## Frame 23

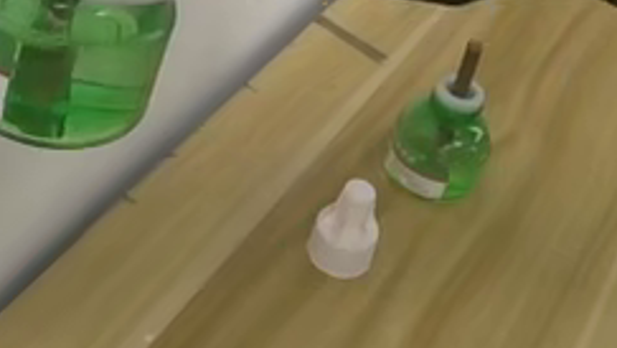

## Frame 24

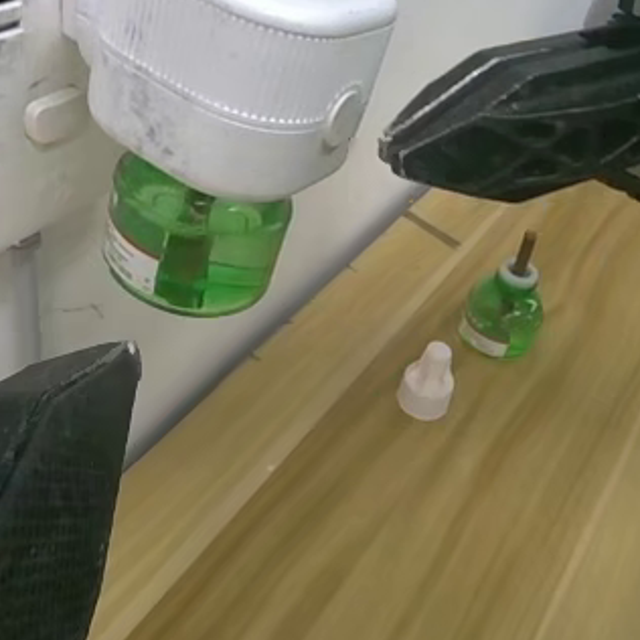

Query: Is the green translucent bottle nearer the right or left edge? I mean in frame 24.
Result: Left
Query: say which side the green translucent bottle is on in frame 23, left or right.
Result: Left
